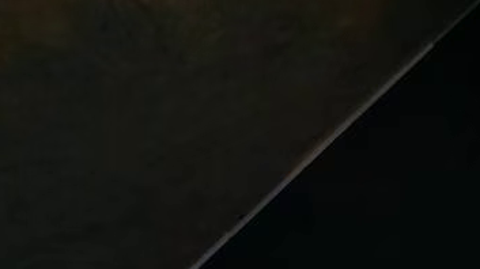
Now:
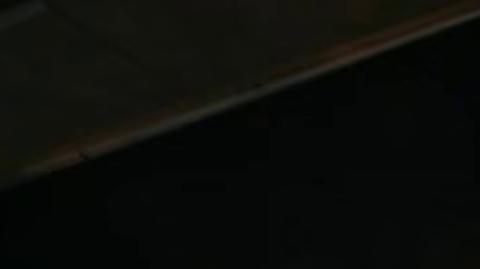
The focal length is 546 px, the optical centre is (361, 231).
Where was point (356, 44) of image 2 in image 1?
[310, 147]
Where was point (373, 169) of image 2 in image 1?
[376, 245]
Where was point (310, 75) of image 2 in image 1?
[283, 186]
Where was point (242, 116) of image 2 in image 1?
[240, 246]
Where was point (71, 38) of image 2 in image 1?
out of view
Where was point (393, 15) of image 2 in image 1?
[330, 113]
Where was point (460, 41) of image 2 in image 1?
[403, 96]
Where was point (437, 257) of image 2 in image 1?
out of view
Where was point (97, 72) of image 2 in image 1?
out of view
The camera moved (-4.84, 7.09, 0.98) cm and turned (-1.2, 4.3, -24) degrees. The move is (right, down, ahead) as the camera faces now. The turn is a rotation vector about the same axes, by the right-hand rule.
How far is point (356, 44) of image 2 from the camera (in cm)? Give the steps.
Match in image 1: (310, 147)
Lens distortion: small
With the camera's turn undone = (310, 147) rotated by (1.2, -4.3, 24) degrees = (311, 113)
Disparity in y = 113 - 44 = 69 px
Pixels from centre = 113 - 231 = -118 px
Depth = (focal length × move down - pixels from centre × move ahead) / disparity = (546 × 7.09 - (-118) × 0.98) / 69 = (3871.14 - (-115.64)) / 69 = 3986.78 / 69 = 57.8 cm
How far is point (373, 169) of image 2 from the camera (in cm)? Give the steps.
Match in image 1: (376, 245)
Lens distortion: small
With the camera's turn undone = (376, 245) rotated by (1.2, -4.3, 24) degrees = (332, 230)
Disparity in y = 230 - 169 = 61 px
Pixels from centre = 230 - 231 = -1 px
Depth = (focal length × move down - pixels from centre × move ahead) / disparity = (546 × 7.09 - (-1) × 0.98) / 61 = (3871.14 - (-0.98)) / 61 = 3872.12 / 61 = 63.5 cm
